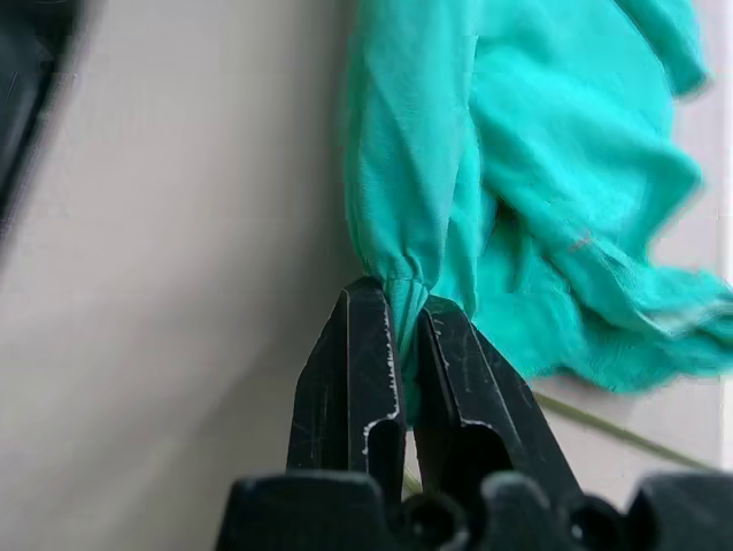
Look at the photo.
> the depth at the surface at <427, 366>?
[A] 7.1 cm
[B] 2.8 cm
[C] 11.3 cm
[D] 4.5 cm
A
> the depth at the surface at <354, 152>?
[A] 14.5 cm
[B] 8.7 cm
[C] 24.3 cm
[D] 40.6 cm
B
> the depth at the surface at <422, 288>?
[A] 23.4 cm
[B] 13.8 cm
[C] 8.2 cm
C
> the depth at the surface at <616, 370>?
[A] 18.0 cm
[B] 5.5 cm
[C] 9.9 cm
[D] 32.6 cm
A
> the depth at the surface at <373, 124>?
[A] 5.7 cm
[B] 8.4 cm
B
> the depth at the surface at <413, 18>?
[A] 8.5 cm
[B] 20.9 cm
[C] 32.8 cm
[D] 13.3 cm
A
